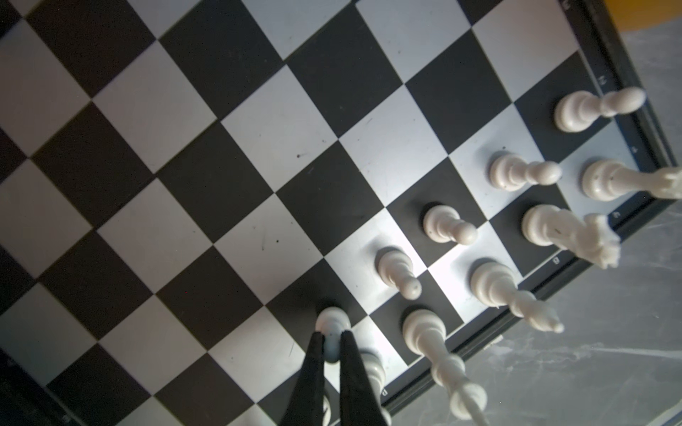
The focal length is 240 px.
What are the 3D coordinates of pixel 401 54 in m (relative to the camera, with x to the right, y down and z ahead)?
(0.029, -0.061, 0.101)

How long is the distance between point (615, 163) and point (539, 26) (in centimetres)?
6.6

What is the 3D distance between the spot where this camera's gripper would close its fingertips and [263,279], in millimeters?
41

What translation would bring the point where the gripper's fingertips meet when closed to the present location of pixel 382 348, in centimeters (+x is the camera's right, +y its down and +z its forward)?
(2.6, 1.5, 2.6)

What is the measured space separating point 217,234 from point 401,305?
9.3 centimetres

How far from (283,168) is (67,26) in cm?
9.8

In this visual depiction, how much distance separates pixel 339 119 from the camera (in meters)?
0.104

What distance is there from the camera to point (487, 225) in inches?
4.48

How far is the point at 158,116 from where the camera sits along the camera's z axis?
10.0 cm

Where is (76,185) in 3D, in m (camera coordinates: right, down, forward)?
(-0.110, -0.009, 0.102)

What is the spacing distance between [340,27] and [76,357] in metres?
0.185

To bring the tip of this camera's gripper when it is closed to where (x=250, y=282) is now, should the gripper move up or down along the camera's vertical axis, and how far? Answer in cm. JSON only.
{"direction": "up", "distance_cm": 1.9}

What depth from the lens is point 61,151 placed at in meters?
0.100

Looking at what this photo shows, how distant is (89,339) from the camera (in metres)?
0.112

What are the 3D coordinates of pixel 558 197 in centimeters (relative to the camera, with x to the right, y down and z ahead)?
(10.8, -0.5, 11.4)

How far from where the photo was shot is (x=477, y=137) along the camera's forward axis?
10.8cm

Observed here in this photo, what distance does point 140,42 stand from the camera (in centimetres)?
9.6

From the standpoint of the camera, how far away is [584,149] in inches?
4.38

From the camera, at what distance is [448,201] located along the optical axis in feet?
0.364

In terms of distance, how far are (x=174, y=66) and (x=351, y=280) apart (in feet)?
0.375

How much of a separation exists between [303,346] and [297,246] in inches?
1.88

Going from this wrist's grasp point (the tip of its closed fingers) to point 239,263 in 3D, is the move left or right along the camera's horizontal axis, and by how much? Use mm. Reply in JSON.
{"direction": "left", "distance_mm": 42}
